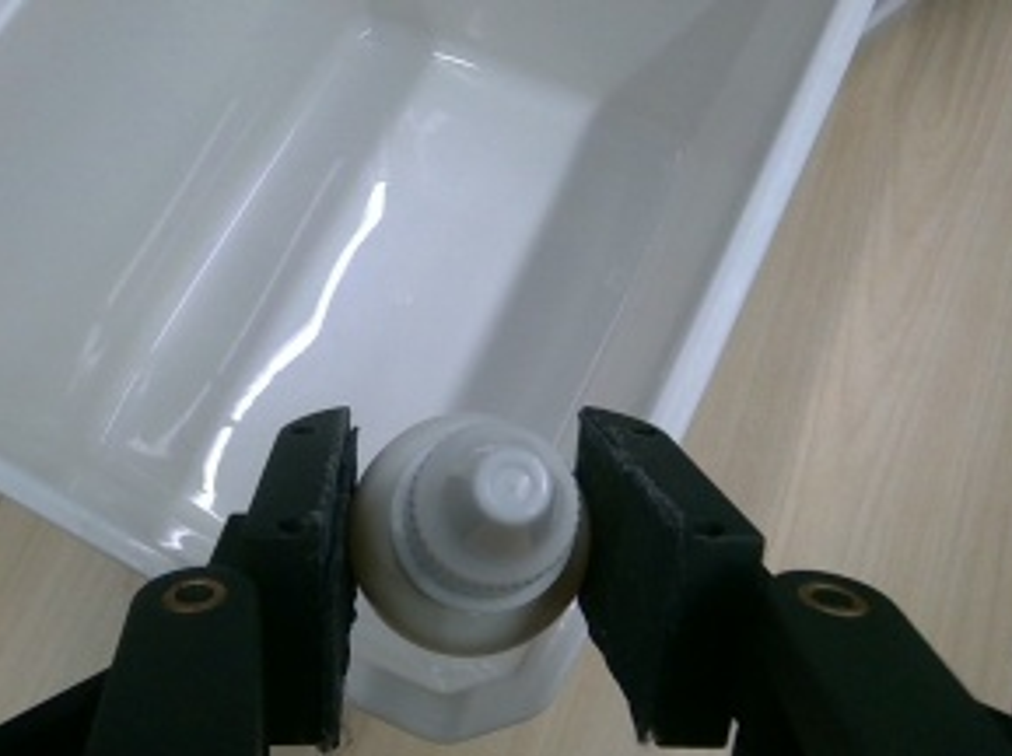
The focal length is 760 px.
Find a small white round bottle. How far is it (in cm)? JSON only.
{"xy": [470, 526], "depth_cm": 8.0}
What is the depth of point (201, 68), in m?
0.264
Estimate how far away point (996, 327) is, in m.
0.277
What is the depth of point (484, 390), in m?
0.279
